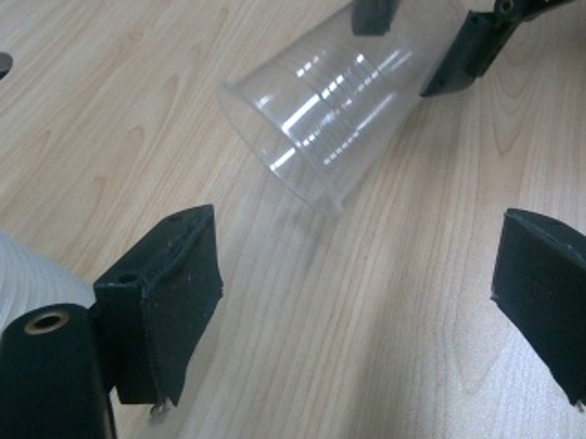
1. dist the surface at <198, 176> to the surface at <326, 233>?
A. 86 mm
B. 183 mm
A. 86 mm
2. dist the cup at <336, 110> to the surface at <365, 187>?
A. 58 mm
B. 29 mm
A. 58 mm
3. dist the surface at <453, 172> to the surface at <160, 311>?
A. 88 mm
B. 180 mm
B. 180 mm
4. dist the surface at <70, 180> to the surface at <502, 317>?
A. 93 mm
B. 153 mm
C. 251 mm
C. 251 mm
